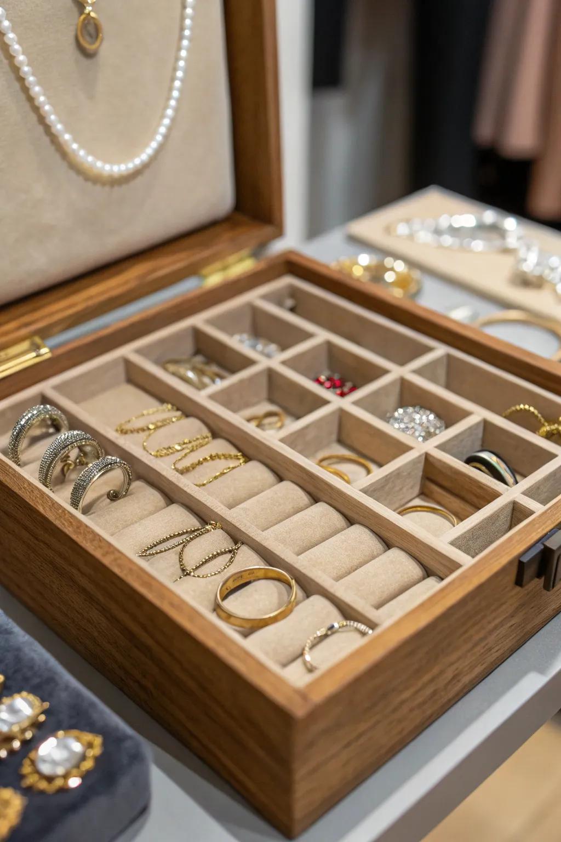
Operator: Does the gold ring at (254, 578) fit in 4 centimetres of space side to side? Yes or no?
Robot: Yes
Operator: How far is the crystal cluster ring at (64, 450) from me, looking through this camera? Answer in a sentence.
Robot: From where the picture was taken, the crystal cluster ring at (64, 450) is about 38.6 centimetres away.
